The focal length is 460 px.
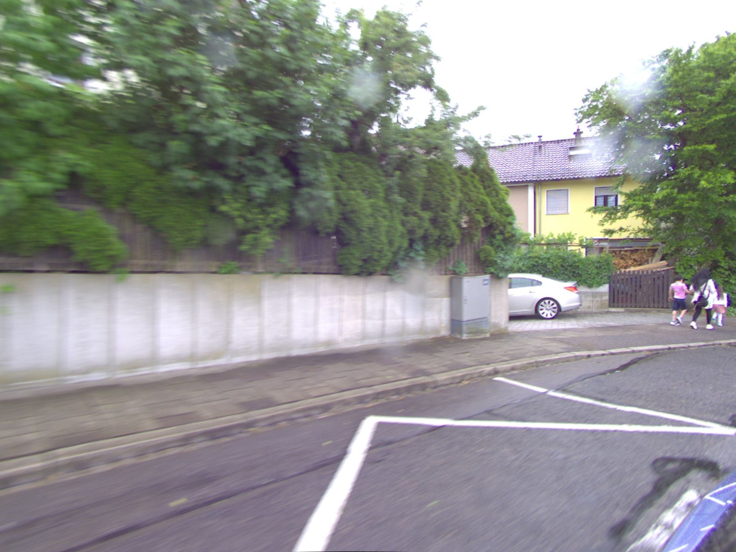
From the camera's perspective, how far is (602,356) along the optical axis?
8.33 m

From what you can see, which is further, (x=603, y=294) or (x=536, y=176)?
(x=536, y=176)

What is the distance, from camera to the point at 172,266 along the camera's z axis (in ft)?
19.0

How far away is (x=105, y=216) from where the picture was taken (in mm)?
5262

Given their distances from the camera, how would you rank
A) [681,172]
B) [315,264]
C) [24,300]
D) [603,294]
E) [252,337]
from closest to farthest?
[24,300]
[252,337]
[315,264]
[681,172]
[603,294]

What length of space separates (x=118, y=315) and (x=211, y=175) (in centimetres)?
195

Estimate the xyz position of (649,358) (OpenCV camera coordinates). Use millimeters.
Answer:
(4992, 1408, 8289)

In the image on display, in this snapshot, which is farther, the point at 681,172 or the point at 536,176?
the point at 536,176

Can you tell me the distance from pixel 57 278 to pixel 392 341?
5271 millimetres

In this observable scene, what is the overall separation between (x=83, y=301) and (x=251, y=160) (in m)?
2.51

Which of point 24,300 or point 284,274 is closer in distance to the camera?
point 24,300

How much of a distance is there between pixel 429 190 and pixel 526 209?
20.9 metres

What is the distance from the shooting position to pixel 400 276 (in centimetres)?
831

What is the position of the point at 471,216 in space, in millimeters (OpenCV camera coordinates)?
(2064, -1149, 9229)

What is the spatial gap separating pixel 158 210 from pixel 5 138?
161 cm

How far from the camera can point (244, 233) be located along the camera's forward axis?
630 centimetres

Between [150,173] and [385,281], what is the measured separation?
4282 mm

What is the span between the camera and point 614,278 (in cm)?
1578

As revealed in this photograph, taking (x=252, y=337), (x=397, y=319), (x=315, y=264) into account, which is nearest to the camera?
(x=252, y=337)

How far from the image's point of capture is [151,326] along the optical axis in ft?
18.3

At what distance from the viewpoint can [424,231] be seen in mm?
8289

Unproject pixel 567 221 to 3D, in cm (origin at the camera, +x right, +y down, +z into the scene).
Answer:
(1140, -298, 2649)

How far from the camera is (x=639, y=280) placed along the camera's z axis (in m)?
16.0
